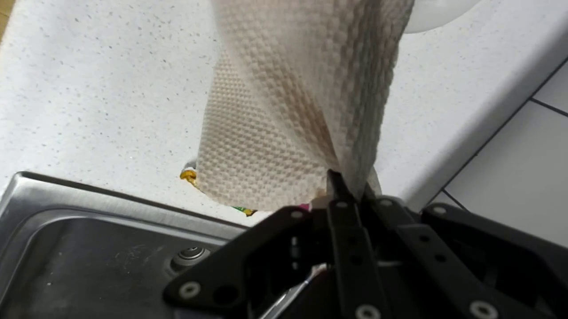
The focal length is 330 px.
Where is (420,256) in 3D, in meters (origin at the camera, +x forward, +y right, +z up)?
(0.091, 0.037, -0.027)

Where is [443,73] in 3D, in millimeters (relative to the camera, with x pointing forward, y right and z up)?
(432, 208, 115)

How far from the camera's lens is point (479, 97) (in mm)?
480

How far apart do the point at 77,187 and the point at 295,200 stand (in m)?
0.298

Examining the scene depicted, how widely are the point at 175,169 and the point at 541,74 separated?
54.5cm

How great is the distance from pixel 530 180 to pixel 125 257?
593mm

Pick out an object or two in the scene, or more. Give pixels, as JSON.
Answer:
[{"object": "bowl", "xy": [437, 15]}]

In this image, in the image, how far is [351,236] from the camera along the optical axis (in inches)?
3.95

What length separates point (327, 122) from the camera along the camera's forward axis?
139mm

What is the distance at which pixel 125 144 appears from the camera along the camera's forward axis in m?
0.347

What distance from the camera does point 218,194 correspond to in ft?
0.639

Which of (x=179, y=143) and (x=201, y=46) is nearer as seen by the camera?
(x=201, y=46)

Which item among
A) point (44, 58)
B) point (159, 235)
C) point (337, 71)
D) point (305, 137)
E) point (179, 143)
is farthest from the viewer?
point (159, 235)

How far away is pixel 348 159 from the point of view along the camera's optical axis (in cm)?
13.6

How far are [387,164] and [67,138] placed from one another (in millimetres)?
414

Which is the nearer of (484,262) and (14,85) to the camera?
(484,262)

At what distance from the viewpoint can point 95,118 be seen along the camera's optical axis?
0.322 metres

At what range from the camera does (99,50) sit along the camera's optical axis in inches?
11.41
